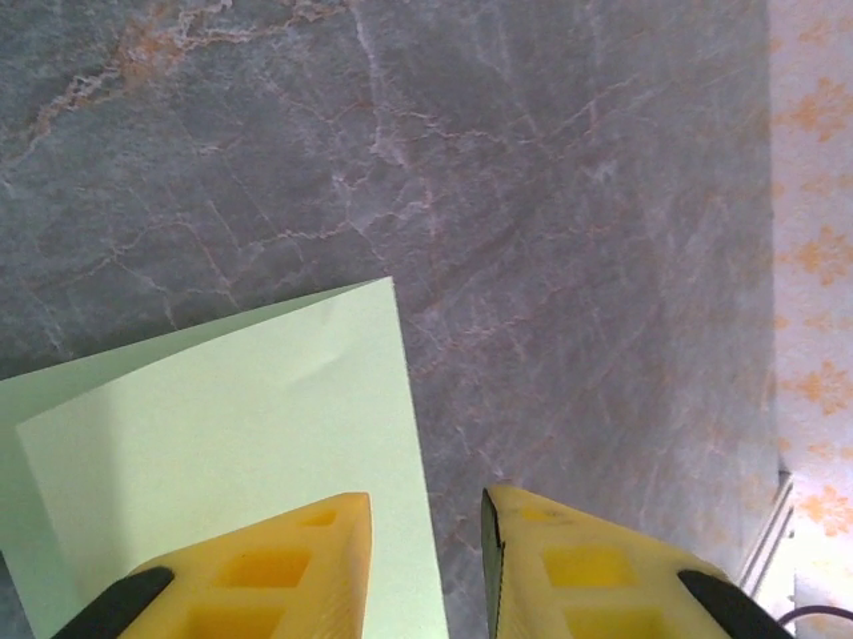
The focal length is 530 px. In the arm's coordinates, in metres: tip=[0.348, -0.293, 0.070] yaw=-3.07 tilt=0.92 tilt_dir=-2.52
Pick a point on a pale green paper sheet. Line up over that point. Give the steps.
Pale green paper sheet: pixel (203, 431)
Where the gripper would land: (274, 461)
Offset right in the picture ~ -0.018 m
Offset up in the picture ~ 0.010 m
Picture right, in the arm's axes = (cos(yaw), sin(yaw)) = (cos(-3.07), sin(-3.07)) = (-0.997, -0.072)
Picture up, in the arm's axes = (-sin(yaw), cos(yaw)) = (0.072, -0.997)
Move = offset right * picture right + offset up * picture up = -0.018 * (-0.997, -0.072) + 0.010 * (0.072, -0.997) = (0.019, -0.009) m
Goal = tip + move = (0.348, -0.293) + (0.019, -0.009) = (0.367, -0.302) m
Distance to move = sqrt(0.019**2 + (-0.009)**2) = 0.021 m
Lined up before moving (within 0.02 m)? 0.021 >= 0.02, so no
